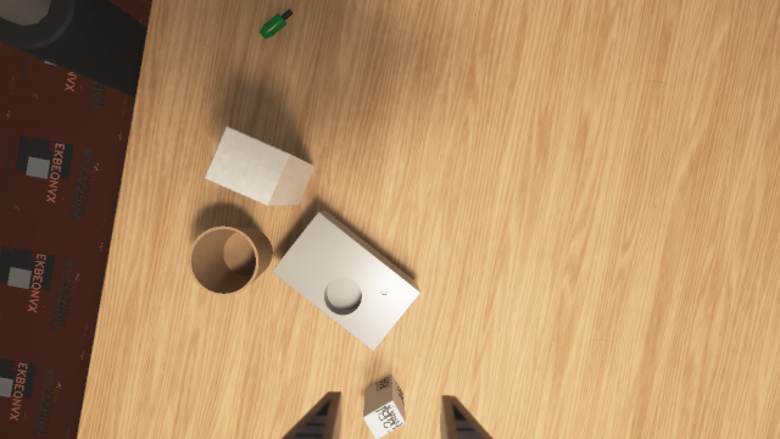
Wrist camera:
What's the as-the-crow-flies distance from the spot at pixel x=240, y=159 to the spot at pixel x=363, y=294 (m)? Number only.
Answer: 0.157
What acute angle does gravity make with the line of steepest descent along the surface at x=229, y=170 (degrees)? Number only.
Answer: 90
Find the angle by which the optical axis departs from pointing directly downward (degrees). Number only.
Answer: 2
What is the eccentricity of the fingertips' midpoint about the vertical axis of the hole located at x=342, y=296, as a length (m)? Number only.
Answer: 0.051
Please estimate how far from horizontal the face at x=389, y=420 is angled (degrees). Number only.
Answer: 0
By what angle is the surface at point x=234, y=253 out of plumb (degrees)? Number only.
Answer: 90
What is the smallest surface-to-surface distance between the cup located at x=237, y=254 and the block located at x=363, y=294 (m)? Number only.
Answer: 0.009
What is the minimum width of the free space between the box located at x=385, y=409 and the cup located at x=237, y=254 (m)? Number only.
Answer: 0.148
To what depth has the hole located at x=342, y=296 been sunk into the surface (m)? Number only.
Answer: 0.021
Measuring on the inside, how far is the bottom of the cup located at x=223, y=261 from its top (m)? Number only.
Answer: 0.067
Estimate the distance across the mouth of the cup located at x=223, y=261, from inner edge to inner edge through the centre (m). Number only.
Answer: 0.054
